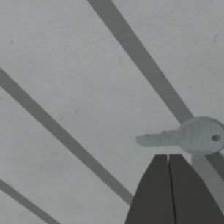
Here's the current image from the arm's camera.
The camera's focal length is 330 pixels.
(1) What's the range from the camera to the key @ [189, 137]? Tell me briefly.
Solution: The key @ [189, 137] sits about 14.1 cm away.
(2) What's the range from the camera to the surface at [40, 176]? Tell me briefly.
Solution: Roughly 17.5 cm from the viewpoint.
(3) Figure out whether the surface at [153, 94] or the surface at [204, 179] is nearer the camera. Tell me briefly.
Solution: The nearer one is the surface at [153, 94].
(4) At what distance from the camera does the surface at [9, 96] appear? Tell me briefly.
Solution: Roughly 14.2 cm from the viewpoint.
(5) Find the distance between the surface at [29, 132] and the camera. Tell me briefly.
Solution: Roughly 15.5 cm.
(6) distance camera the surface at [198, 124]
Tell me briefly.
Solution: 13.6 cm.
